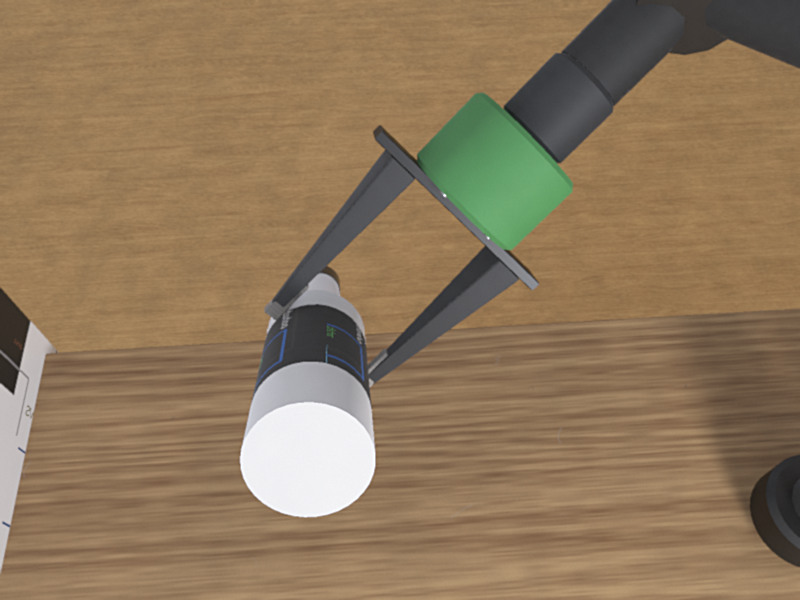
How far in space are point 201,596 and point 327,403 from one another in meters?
0.235

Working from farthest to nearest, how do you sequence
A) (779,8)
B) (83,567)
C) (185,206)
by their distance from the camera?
(185,206) → (83,567) → (779,8)

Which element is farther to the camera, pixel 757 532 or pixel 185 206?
pixel 185 206

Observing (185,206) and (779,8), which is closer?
(779,8)

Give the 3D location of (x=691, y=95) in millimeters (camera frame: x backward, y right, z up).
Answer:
(-1574, 619, 434)

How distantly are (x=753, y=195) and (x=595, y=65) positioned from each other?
3.982 feet

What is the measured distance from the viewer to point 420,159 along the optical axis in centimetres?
39.4

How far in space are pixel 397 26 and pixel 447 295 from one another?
141.1 centimetres

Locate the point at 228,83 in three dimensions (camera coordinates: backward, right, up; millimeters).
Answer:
(-1607, -372, 469)

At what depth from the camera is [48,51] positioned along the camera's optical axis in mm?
1666

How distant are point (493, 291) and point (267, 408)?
0.153 metres

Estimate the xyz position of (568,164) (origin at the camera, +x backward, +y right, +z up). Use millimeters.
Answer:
(-1479, 336, 270)

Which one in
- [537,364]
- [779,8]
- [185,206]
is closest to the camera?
[779,8]

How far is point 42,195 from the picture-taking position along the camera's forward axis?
4.764 feet

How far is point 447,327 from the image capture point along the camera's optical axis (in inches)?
16.86

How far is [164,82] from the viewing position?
161.1cm

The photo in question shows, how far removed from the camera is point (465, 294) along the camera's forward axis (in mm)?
419

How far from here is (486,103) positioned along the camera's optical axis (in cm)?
37.9

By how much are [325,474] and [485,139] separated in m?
0.181

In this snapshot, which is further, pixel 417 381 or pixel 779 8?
pixel 417 381

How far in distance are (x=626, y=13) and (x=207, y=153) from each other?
4.101 feet

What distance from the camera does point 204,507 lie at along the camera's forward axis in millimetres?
509

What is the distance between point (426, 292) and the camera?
1.328 m
